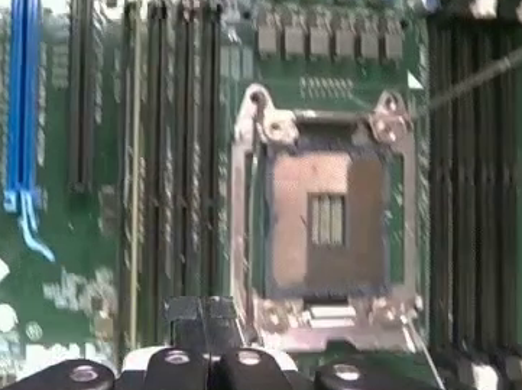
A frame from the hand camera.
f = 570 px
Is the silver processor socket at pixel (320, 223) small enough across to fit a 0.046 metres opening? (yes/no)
No
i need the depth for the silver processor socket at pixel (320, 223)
Its depth is about 22.2 centimetres.
